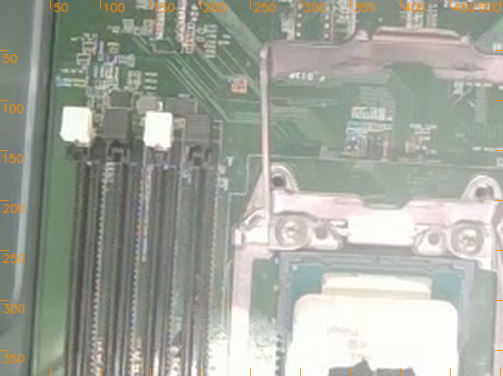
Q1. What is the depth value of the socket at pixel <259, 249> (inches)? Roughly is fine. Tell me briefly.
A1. About 8 inches.

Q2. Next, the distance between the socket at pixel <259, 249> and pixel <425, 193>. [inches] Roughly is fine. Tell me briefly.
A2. approx 2 inches

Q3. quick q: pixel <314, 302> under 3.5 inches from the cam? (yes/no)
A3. no

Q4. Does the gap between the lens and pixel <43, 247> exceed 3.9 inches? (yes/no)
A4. yes

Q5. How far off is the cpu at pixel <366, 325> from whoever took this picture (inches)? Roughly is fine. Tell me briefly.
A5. Roughly 8 inches.

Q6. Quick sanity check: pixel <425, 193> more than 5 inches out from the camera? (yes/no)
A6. yes

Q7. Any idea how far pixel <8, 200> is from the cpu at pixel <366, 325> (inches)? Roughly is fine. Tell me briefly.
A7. Straight line: 4 inches.

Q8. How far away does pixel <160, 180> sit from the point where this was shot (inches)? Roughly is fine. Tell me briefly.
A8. 8 inches from the camera.

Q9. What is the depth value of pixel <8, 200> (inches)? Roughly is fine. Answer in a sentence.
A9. The camera is 8 inches from pixel <8, 200>.

